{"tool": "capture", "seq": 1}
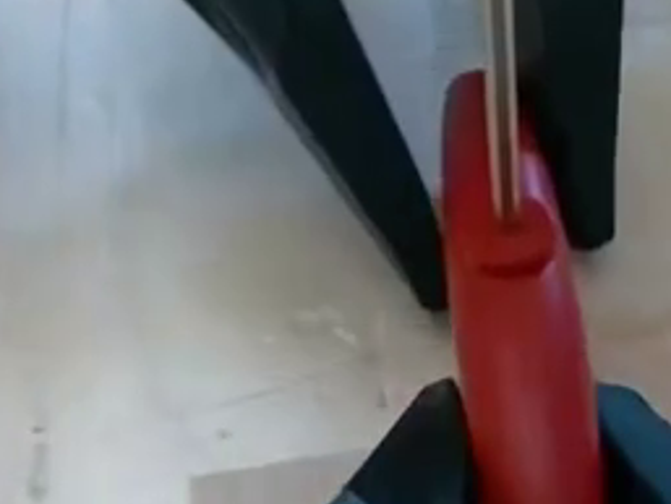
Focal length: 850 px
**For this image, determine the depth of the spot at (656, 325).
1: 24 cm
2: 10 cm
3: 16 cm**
2

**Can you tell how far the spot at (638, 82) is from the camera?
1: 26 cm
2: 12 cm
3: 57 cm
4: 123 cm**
2

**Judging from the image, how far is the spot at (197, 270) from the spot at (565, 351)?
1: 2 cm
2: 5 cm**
2

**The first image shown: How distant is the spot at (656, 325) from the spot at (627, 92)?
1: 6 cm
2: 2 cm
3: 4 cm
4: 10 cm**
3

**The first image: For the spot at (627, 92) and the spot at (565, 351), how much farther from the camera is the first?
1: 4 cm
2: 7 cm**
1

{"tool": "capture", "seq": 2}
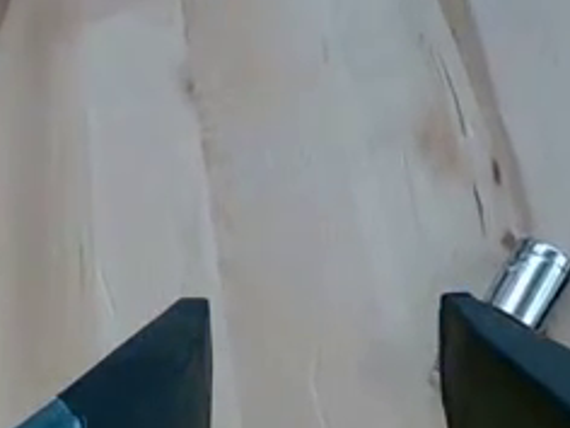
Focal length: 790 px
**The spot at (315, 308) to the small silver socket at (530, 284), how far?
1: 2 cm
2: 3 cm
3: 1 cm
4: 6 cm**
4

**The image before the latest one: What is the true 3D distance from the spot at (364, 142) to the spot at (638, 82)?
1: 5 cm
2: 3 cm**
1

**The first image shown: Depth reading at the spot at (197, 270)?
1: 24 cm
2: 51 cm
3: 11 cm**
3

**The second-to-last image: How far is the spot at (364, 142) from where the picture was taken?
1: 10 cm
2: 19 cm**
1

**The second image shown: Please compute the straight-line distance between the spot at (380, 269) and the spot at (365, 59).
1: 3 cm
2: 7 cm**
2

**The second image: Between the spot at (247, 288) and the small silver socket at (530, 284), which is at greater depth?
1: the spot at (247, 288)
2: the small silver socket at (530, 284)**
1

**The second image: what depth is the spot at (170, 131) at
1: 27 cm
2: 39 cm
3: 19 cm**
1

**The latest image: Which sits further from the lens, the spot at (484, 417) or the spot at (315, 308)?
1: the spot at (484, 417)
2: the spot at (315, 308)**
2

